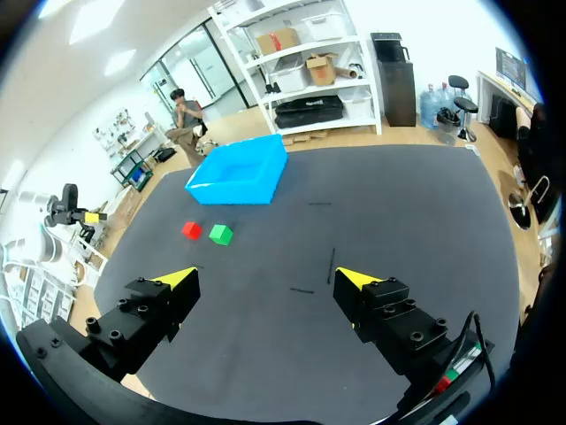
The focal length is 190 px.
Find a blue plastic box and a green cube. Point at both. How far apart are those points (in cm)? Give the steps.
Blue plastic box: at (240, 173), depth: about 51.4 cm
Green cube: at (221, 234), depth: about 35.1 cm
Gap in the image plane: about 14.7 cm
Depth gap = 51.4 - 35.1 = 16.3 cm
Total distance = sqrt(gap in the image plane^2 + depth gap^2) = sqrt(14.7^2 + 16.3^2) = 21.9 cm
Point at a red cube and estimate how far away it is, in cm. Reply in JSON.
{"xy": [191, 229], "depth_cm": 39.7}
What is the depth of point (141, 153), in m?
3.729
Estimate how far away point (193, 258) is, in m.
0.375
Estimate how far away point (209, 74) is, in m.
3.017
